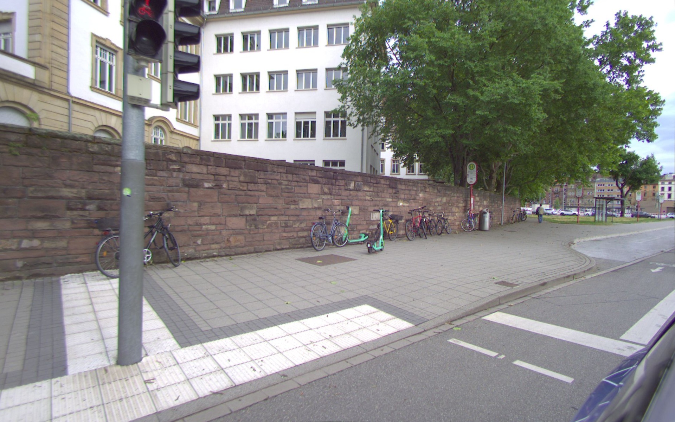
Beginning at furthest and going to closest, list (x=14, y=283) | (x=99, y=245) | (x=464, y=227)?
(x=464, y=227), (x=99, y=245), (x=14, y=283)

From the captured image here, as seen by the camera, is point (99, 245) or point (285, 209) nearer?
point (99, 245)

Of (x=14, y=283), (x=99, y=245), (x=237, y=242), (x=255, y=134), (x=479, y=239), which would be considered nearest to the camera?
(x=14, y=283)

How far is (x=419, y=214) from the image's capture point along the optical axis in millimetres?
13431

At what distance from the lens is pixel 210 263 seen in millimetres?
7044

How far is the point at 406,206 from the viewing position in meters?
13.9

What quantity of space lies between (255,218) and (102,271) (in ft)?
10.9

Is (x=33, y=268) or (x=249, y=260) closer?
(x=33, y=268)

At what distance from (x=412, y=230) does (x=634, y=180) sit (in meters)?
61.1

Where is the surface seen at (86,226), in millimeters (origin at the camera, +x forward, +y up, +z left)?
(5936, -315, 4196)

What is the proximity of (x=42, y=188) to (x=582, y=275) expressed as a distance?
10.8 meters

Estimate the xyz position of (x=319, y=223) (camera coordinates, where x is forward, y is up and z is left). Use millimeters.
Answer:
(9343, -418, 357)

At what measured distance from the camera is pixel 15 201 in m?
5.28

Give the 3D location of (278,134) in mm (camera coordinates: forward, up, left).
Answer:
(29233, 5870, 4566)

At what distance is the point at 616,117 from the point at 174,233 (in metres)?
25.3

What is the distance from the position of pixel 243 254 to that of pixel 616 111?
23.7 m

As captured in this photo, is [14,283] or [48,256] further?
[48,256]

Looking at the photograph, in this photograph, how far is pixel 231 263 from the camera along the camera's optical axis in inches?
281

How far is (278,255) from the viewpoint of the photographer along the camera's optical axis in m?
8.23

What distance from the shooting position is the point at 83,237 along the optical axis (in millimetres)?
5899

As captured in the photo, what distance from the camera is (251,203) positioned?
27.5 ft

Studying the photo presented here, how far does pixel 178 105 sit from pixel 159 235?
4.17 meters

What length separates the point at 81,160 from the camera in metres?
5.76
